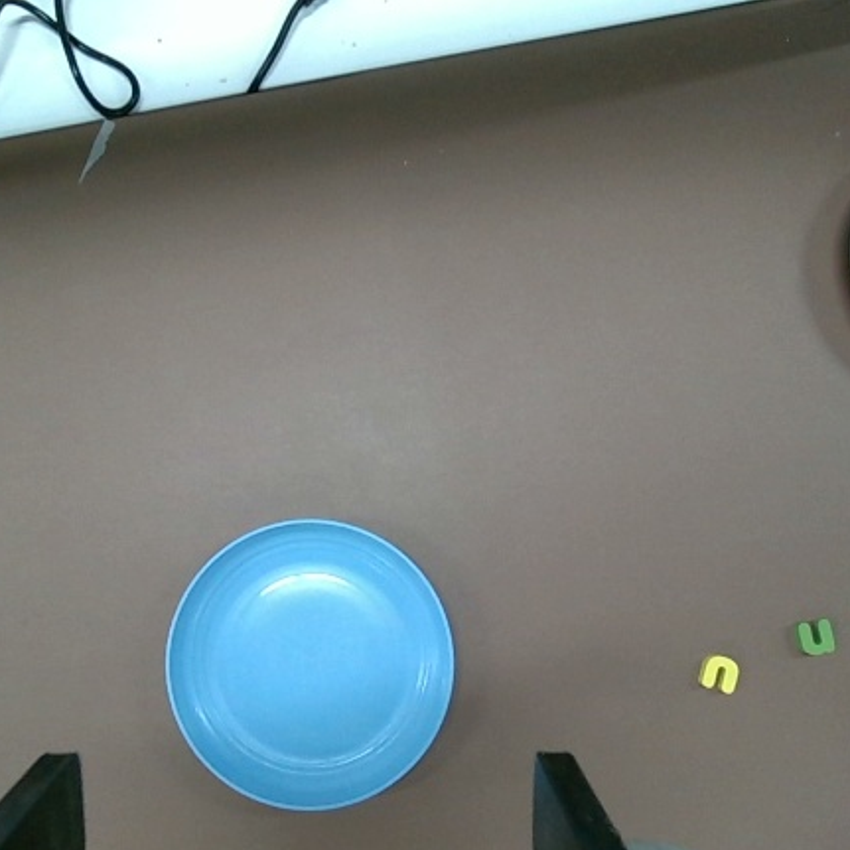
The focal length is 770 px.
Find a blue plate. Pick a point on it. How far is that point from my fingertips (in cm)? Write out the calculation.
Where the fingertips would meet: at (311, 768), depth ≈ 16.4 cm
Blue plate: at (310, 647), depth ≈ 54.1 cm
Forward = object depth - fingertip depth = 54.1 - 16.4 = 37.7 cm
Right of the fingertips ≈ -2.4 cm
Down from the fingertips ≈ 5.6 cm
Distance = √(forward² + right² + down²) = √(37.7² + (-2.4)² + 5.6²) = 38.2 cm
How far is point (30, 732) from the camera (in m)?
0.543
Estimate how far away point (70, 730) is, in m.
0.543
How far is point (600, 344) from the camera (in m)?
0.562
